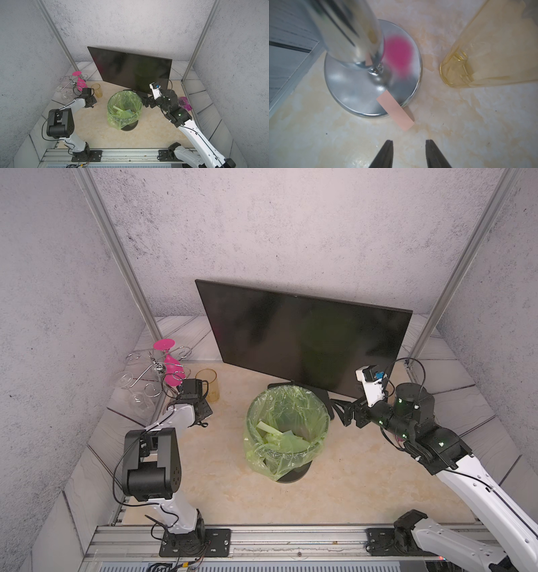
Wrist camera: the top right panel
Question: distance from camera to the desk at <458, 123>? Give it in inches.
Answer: 6.3 inches.

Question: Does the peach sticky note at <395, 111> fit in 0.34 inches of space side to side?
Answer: No.

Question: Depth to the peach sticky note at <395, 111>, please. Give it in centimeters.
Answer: 14.0 centimeters.

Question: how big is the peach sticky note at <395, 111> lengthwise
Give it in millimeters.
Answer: 65 millimeters.

